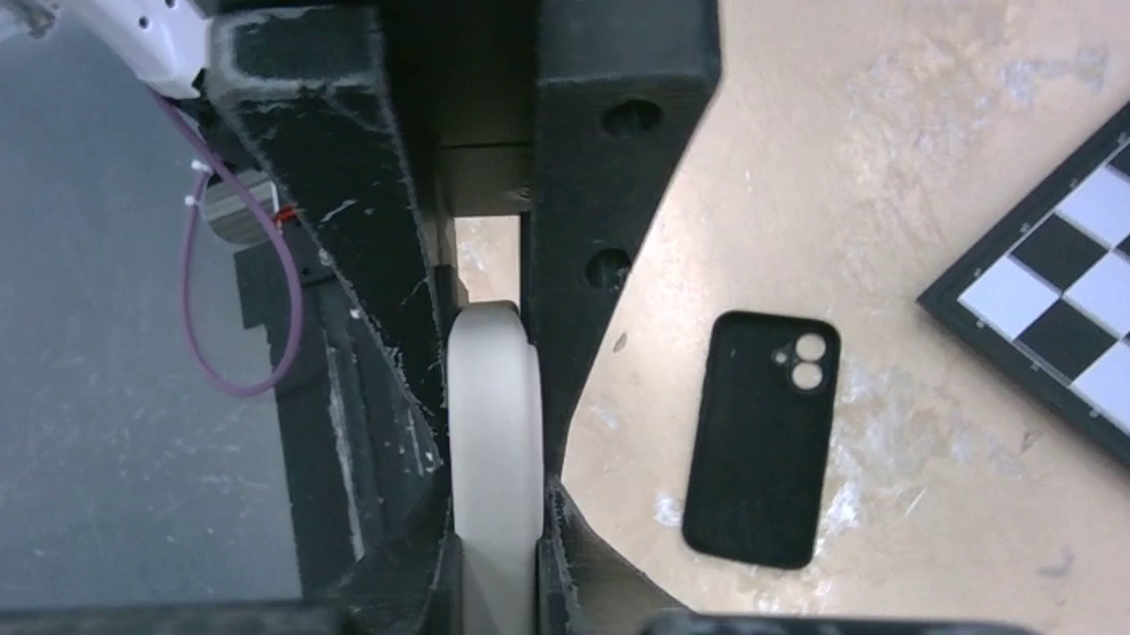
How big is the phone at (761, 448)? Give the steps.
Actual span ~ 15.0 cm
Endpoints: (744, 560), (782, 317)
Span in pixels = sqrt((782 - 744)**2 + (560 - 317)**2) = 246 px
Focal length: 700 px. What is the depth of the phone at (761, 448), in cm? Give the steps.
Depth = focal length * actual span / span in pixels = 700 * 15.0 / 246 = 42.7 cm
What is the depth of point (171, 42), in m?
0.375
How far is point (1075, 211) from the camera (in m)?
0.382
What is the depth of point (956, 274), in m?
0.392
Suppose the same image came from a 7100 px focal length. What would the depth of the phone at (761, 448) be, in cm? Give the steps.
Depth = focal length * actual span / span in pixels = 7100 * 15.0 / 246 = 432.9 cm
